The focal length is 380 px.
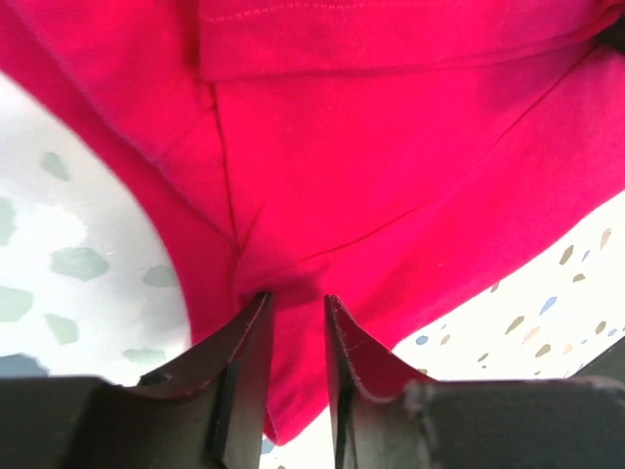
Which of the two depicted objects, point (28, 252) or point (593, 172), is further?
point (593, 172)

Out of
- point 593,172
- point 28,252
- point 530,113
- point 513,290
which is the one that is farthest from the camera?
point 513,290

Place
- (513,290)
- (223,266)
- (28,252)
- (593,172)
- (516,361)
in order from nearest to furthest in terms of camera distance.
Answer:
1. (28,252)
2. (223,266)
3. (593,172)
4. (513,290)
5. (516,361)

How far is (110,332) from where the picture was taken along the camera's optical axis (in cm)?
13.3

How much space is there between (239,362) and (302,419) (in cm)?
11.2

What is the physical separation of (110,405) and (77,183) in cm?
9.3

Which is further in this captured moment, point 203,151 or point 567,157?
point 567,157

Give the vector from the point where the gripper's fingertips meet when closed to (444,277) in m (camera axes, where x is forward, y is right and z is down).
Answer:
(0.028, 0.066, -0.006)

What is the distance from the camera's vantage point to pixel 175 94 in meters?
0.102

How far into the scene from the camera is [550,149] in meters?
0.175

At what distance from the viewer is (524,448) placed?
0.099 ft

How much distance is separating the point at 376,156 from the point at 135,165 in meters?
0.080

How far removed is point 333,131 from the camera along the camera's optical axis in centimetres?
12.8

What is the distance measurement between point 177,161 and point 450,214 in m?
0.116

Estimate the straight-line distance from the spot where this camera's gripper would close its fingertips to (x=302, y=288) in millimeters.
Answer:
5

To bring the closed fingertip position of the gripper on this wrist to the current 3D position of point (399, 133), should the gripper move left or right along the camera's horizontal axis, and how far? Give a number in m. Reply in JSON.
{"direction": "right", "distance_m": 0.038}

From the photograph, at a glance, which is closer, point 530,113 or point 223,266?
point 223,266

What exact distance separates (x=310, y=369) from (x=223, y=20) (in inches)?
5.44

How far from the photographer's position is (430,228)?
0.167m

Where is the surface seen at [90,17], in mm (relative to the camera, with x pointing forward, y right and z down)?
(86, -52, -50)

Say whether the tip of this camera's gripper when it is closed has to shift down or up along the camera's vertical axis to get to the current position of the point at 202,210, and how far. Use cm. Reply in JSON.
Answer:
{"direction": "up", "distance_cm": 3.3}

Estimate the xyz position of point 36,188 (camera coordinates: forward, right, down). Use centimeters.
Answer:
(10.4, -7.8, -1.4)

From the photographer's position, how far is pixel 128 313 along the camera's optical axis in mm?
133

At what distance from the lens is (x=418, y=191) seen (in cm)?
15.4

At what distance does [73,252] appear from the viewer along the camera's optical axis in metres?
0.116

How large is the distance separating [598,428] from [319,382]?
0.155 meters

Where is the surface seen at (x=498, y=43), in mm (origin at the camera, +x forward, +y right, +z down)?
(134, 64, -69)
